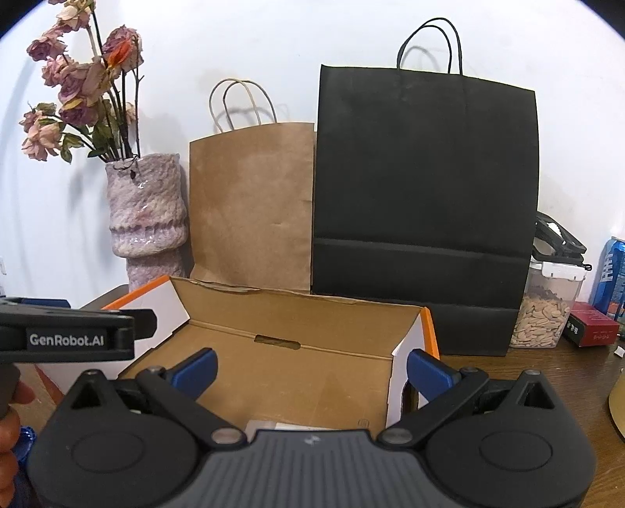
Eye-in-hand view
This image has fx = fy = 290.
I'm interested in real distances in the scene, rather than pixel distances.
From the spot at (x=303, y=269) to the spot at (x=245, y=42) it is 38 centimeters.
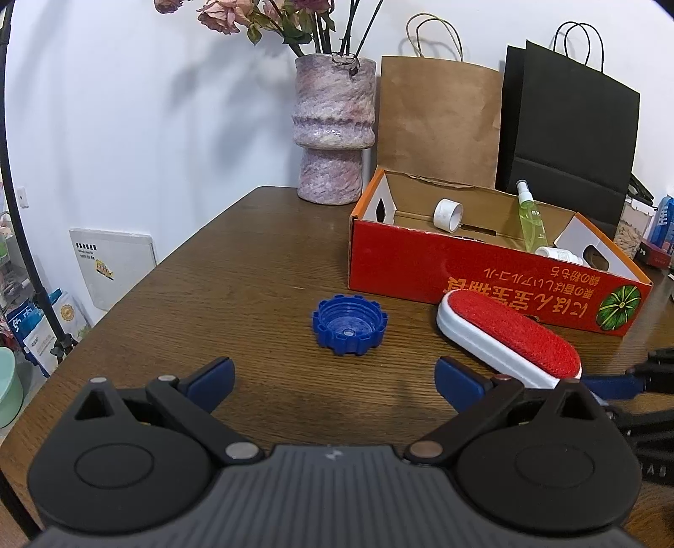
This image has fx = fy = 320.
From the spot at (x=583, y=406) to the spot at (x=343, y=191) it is 46 centimeters.
